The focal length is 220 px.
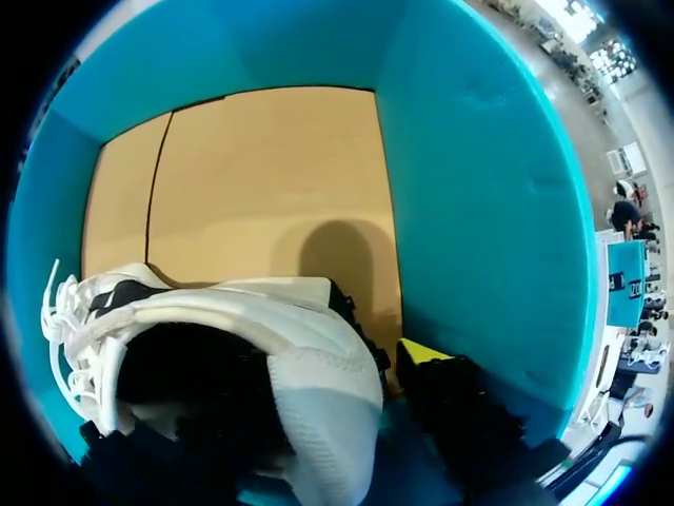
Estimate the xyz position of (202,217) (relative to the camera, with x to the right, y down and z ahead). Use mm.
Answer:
(-114, -32, 141)

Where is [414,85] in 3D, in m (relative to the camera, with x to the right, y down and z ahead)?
(0.038, -0.106, 0.102)

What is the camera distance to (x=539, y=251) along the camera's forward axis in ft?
0.159

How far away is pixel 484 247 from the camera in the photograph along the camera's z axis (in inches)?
2.96

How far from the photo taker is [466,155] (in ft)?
0.252

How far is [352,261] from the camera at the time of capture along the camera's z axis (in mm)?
158

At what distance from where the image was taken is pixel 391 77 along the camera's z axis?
0.418ft

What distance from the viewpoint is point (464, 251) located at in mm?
88

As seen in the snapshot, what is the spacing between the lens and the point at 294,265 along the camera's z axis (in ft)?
0.497

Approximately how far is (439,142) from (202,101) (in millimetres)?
220

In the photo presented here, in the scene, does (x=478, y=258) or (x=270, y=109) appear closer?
(x=478, y=258)

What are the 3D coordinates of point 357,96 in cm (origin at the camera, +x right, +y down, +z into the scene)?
(0.5, -15.2, 16.7)

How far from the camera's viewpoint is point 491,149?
0.062 meters

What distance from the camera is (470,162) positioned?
0.076 m

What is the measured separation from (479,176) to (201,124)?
0.721 ft

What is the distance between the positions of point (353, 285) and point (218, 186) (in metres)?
0.130

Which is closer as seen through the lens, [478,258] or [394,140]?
[478,258]

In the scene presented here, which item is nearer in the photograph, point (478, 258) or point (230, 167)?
point (478, 258)

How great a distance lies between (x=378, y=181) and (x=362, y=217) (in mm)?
33

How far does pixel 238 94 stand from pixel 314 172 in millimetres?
122

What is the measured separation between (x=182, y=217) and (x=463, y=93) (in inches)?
7.84
